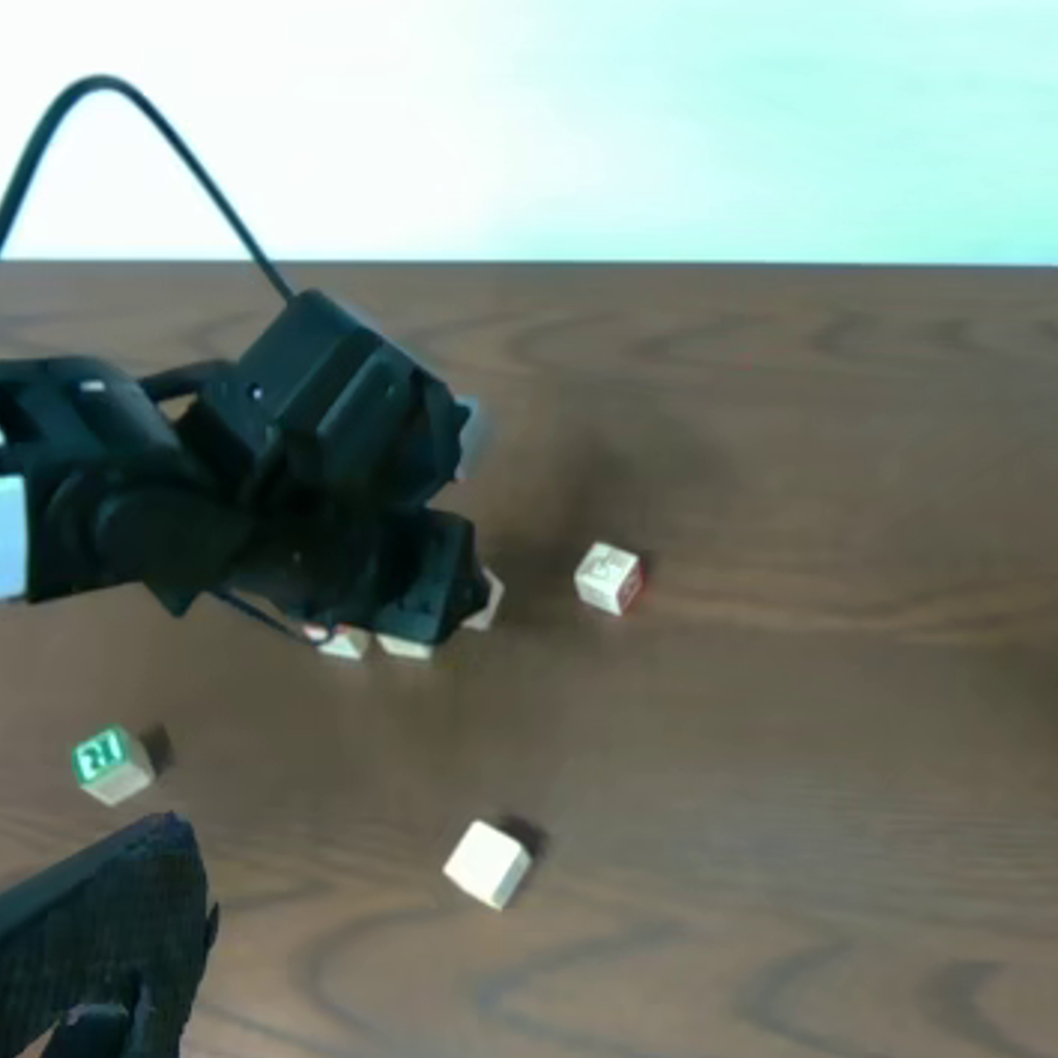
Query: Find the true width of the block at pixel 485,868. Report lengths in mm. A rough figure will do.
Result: 38mm
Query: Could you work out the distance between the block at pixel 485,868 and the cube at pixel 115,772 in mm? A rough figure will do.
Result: 234mm
